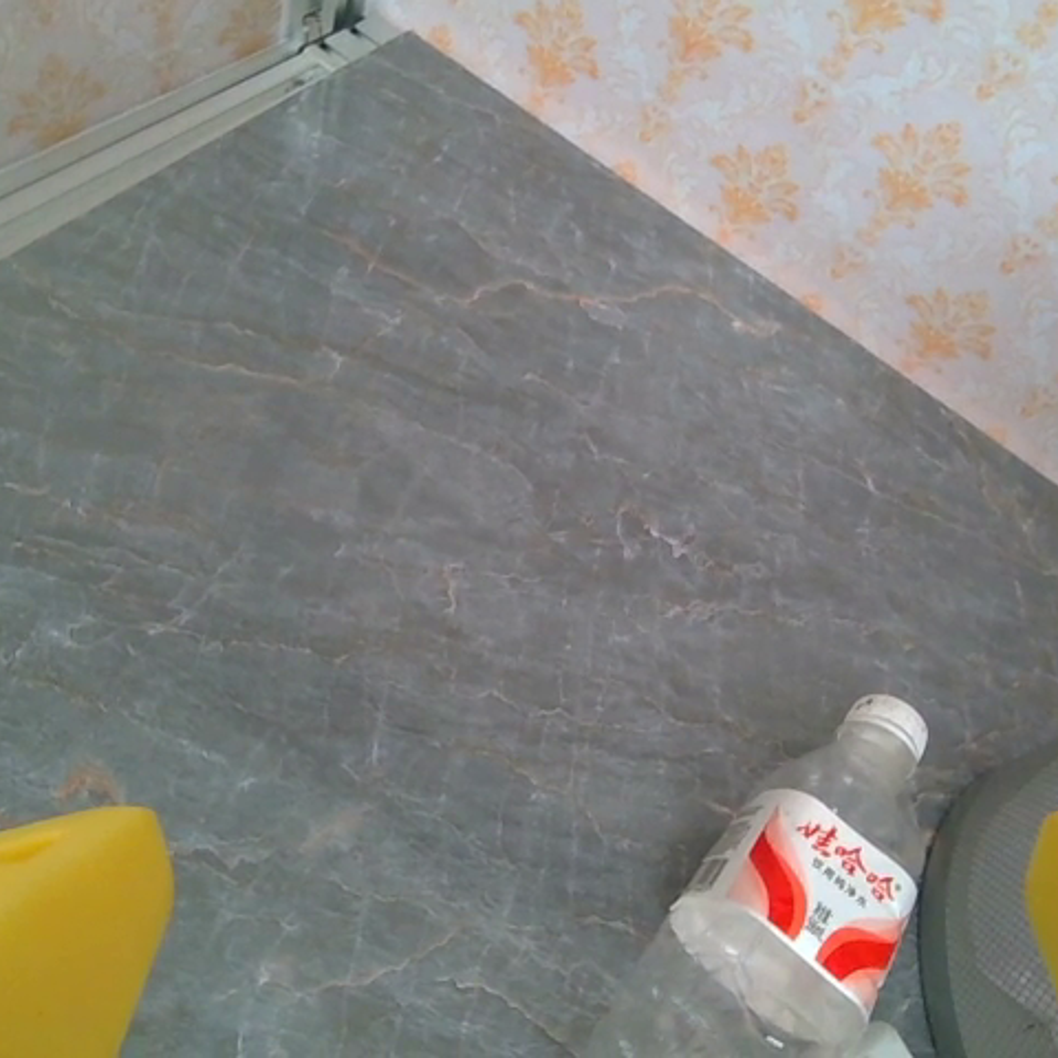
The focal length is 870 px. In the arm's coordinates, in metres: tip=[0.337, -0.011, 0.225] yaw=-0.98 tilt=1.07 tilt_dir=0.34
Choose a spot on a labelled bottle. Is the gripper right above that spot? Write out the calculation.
Labelled bottle: at (810, 891)
Where the gripper would land: (318, 995)
Error right in the image ~ 0.139 m
Error up in the image ~ 0.028 m
Image right, in the arm's axes = (cos(yaw), sin(yaw)) = (cos(-0.98), sin(-0.98)) = (0.557, -0.830)
Image up, in the arm's axes = (-sin(yaw), cos(yaw)) = (0.830, 0.557)
Move = error right * image right + error up * image up = 0.139 * (0.557, -0.830) + 0.028 * (0.830, 0.557) = (0.101, -0.100) m
Goal = tip + move = (0.337, -0.011) + (0.101, -0.100) = (0.438, -0.111) m
Length of the move = sqrt(0.101**2 + (-0.100)**2) = 0.142 m
Lined up (within 0.02 m)? 0.142 >= 0.02, so no
